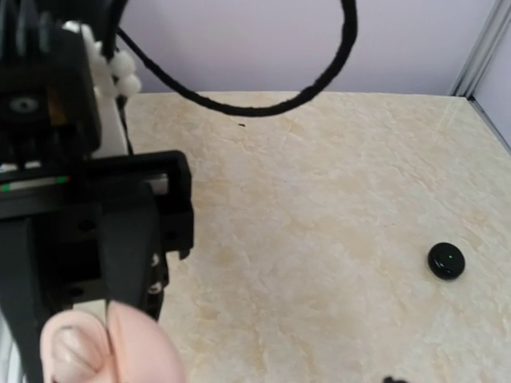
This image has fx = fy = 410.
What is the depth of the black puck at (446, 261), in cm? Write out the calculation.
Physical span ≈ 4.8 cm
Endpoints: (432, 247), (460, 275)
Apparent span = √((460 - 432)² + (275 - 247)²) = 40 px
Distance from the camera = focal length × physical span / apparent span = 410 × 4.8 / 40 = 49.2 cm
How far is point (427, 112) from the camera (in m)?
0.708
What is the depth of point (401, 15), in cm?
66.6
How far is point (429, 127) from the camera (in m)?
0.678
